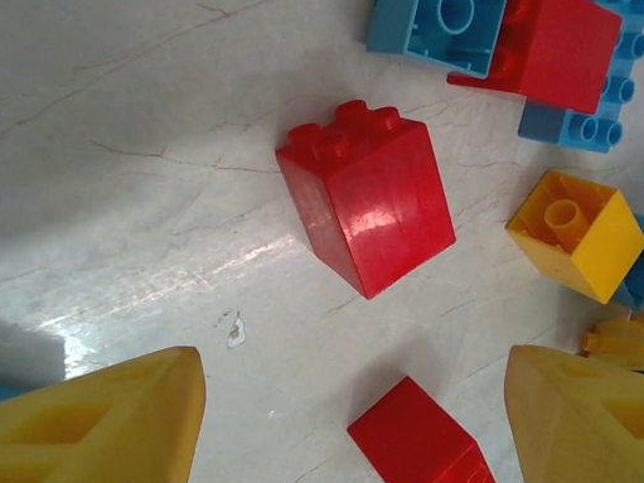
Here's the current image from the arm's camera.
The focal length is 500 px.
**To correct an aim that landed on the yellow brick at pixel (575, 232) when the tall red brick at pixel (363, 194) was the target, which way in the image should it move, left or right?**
left

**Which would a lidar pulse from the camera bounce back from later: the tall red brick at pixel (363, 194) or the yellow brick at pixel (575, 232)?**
the yellow brick

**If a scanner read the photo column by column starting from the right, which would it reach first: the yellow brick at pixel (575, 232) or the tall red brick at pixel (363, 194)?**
the yellow brick

